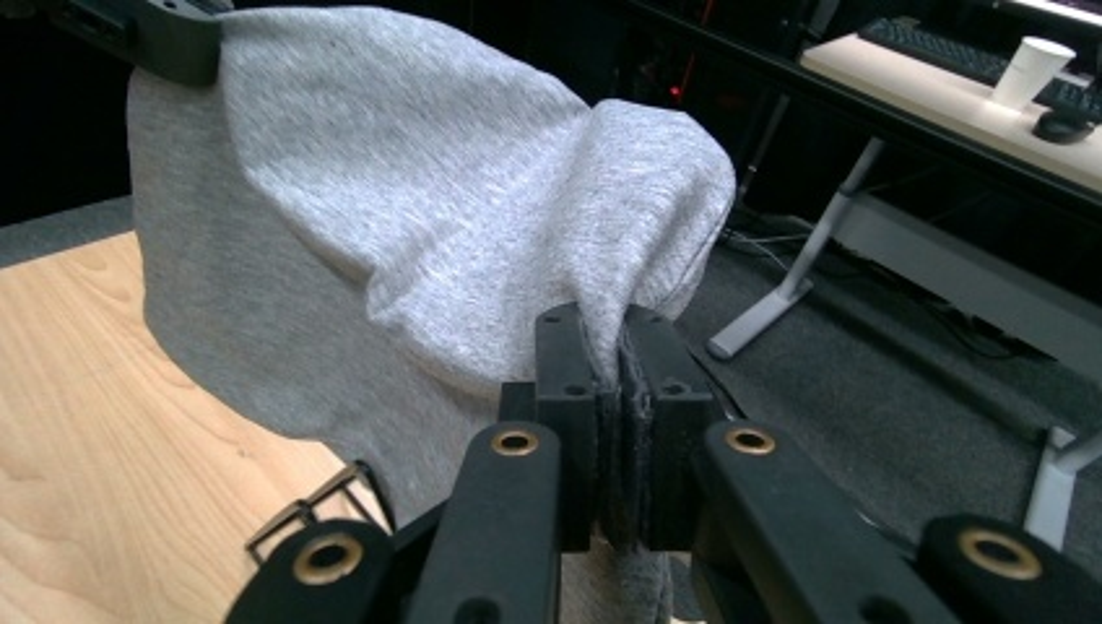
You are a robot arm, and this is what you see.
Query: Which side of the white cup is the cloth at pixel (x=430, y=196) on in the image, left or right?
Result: left
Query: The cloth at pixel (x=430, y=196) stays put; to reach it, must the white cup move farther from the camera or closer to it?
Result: closer
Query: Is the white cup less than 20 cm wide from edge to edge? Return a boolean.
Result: true
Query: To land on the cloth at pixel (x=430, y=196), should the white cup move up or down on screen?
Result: down
